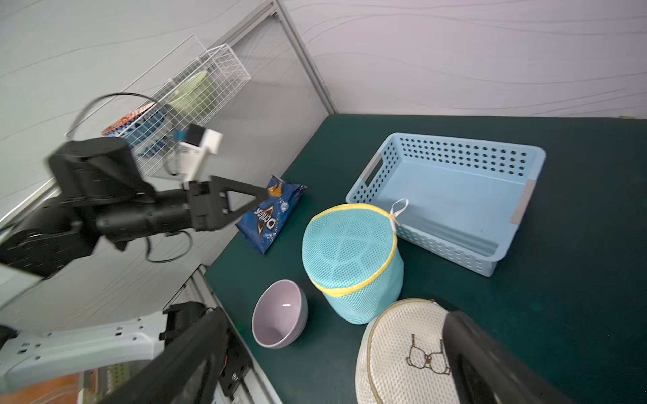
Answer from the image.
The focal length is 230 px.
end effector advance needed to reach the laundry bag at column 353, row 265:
200 mm
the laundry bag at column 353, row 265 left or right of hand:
right
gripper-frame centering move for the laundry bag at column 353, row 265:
right 31 mm, down 151 mm
